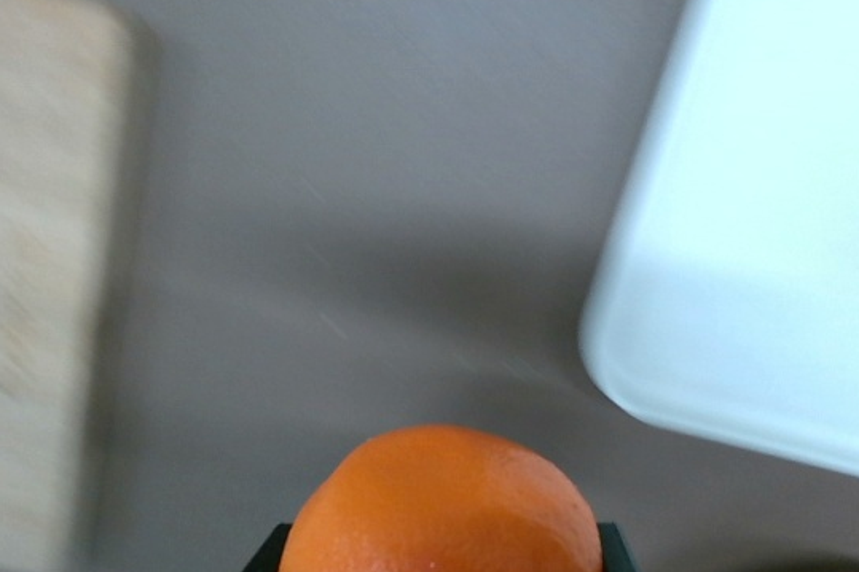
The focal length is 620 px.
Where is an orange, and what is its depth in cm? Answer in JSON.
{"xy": [440, 566], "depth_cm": 11.7}
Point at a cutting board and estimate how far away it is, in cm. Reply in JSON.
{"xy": [61, 64], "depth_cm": 21.3}
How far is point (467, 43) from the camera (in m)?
0.223
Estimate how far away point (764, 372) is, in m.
0.253
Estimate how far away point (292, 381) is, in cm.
25.9
